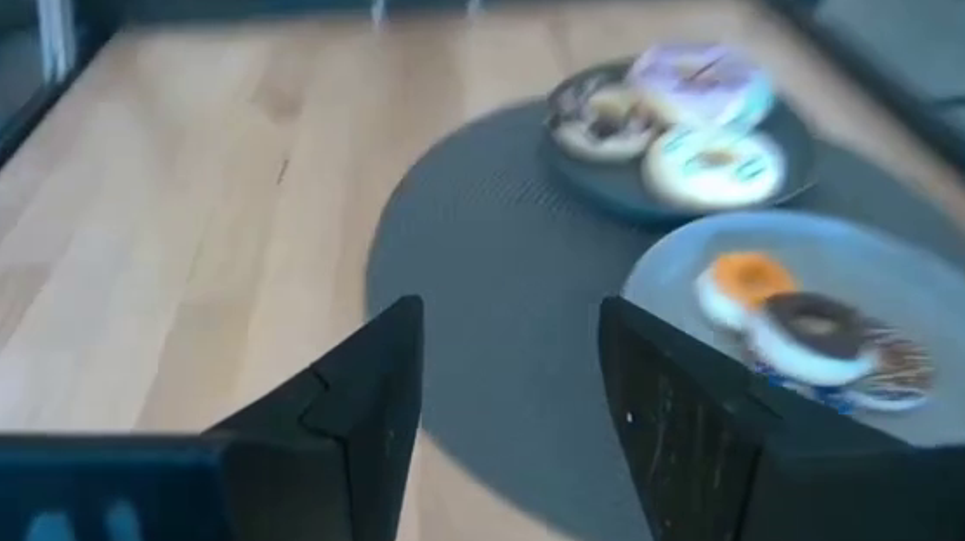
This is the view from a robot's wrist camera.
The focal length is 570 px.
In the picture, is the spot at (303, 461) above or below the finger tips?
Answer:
The spot at (303, 461) appears below the finger tips in the picture.
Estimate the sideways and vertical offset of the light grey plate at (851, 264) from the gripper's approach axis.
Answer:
Go 21 centimetres to the right and 7 centimetres down.
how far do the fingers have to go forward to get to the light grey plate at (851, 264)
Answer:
That'd be 20 centimetres.
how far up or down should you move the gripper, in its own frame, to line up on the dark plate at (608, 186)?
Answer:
The up/down offset of the dark plate at (608, 186) from the tool axis, in the tool frame, is 5 centimetres down.
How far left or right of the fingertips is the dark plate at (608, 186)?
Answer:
Should be 9 centimetres to the right.
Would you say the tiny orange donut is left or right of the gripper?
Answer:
Looks like right.
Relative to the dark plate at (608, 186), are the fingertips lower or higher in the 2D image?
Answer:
In the 2D image, the fingertips appear lower than the dark plate at (608, 186).
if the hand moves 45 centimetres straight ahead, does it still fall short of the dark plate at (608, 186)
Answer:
no
